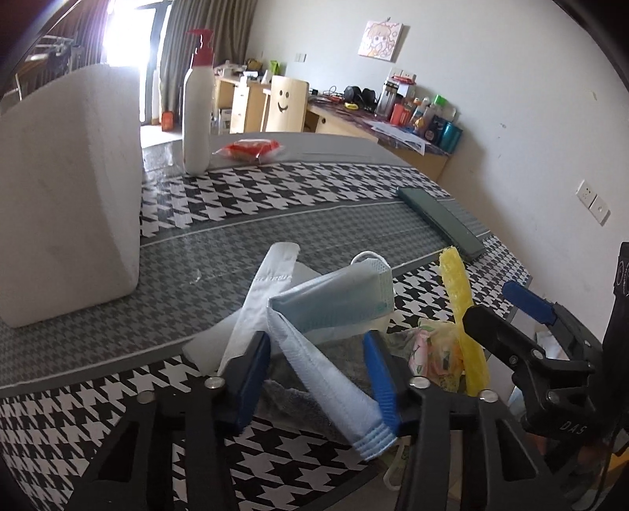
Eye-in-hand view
**Which is nearest the camera out of pixel (257,124) and pixel (361,436)?
(A) pixel (361,436)
(B) pixel (257,124)**
(A)

**Does pixel (177,330) appear closer to the camera than pixel (394,125) in this picture?
(A) Yes
(B) No**
(A)

**Of pixel (157,126) and pixel (401,377), which has the smaller depth?
(A) pixel (157,126)
(B) pixel (401,377)**
(B)

**How long would a straight line from pixel (257,124) to pixel (401,377) be?
(A) 337.1 cm
(B) 602.4 cm
(C) 188.6 cm**
(C)

**What's the distance between pixel (157,126) and pixel (177,330)?
(A) 565.4 cm
(B) 360.6 cm**
(B)

**Any idea how far pixel (394,125) is from pixel (361,436)?
(A) 117.3 cm
(B) 219.9 cm**
(A)

**Estimate the camera's range to pixel (471,405).
(A) 11.1 cm
(B) 6.3 cm**
(B)

